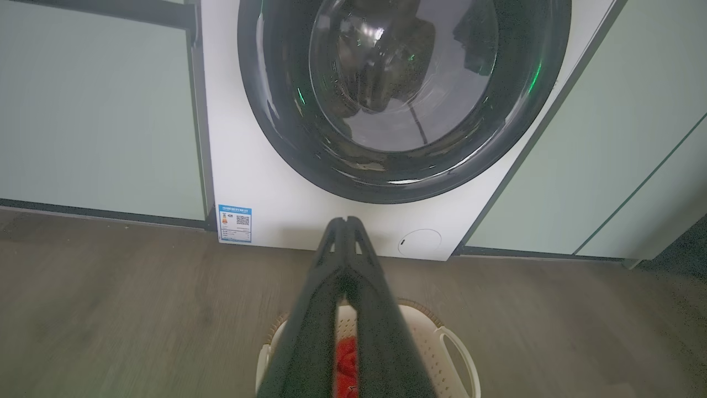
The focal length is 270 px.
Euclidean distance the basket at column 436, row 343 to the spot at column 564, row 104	51 cm
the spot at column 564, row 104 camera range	52 cm
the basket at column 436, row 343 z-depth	45 cm
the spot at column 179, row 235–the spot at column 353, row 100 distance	54 cm
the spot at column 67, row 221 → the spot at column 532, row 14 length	103 cm
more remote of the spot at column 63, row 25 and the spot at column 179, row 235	the spot at column 179, row 235
